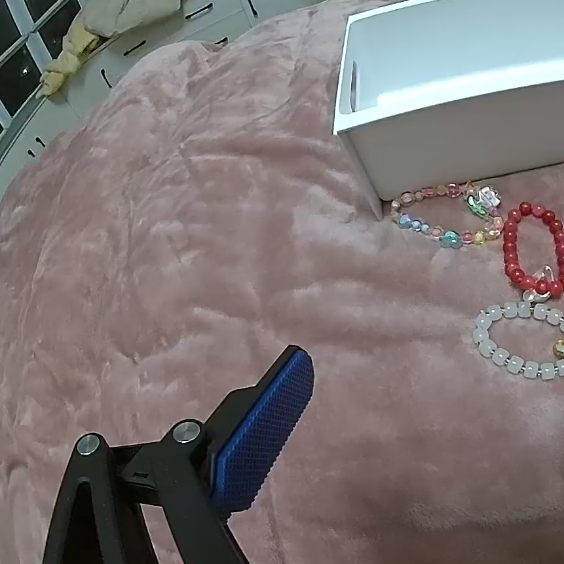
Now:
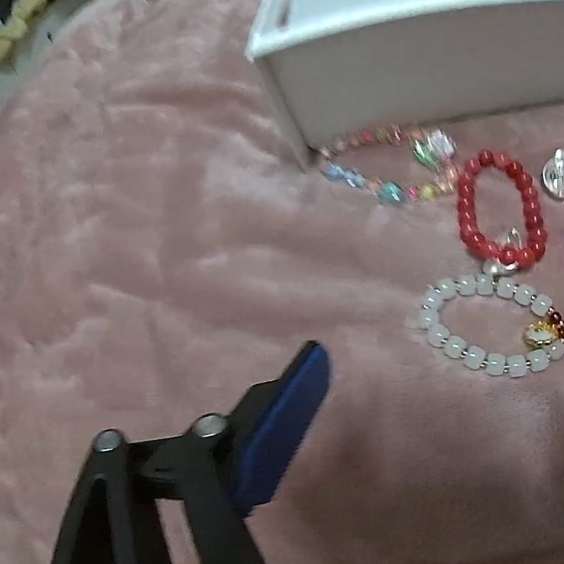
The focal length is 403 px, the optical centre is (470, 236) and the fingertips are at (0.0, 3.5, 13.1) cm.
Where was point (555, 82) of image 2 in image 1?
out of view
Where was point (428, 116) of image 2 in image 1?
[479, 175]
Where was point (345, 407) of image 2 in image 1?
[415, 402]
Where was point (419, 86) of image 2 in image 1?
[471, 151]
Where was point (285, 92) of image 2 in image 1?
[362, 158]
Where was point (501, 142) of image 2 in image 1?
[537, 195]
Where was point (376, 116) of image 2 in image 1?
[437, 176]
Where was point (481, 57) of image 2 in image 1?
[521, 127]
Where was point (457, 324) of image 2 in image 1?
[502, 340]
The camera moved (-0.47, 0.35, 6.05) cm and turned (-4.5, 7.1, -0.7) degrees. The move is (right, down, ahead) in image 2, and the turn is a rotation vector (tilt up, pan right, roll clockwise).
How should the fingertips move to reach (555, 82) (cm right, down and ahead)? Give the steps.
Same point in image 1: out of view, so can't triangulate
Depth by eye ≈ 24.9 cm
Right of the camera ≈ 5.6 cm
Down from the camera ≈ -10.1 cm
Offset = (right, down, depth) - fingertips = (5.6, -10.1, 24.9) - (0.0, 3.5, 13.1) = (5.6, -13.6, 11.8) cm
If I closed now, would that point be between the fingertips? no
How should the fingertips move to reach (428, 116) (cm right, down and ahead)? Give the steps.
Same point in image 1: (479, 175)
Lens distortion: too large to triangulate
Depth by eye ≈ 25.3 cm
Right of the camera ≈ -2.7 cm
Down from the camera ≈ -7.7 cm
Offset = (right, down, depth) - fingertips = (-2.7, -7.7, 25.3) - (0.0, 3.5, 13.1) = (-2.7, -11.2, 12.2) cm
If I closed now, would that point be between the fingertips? no
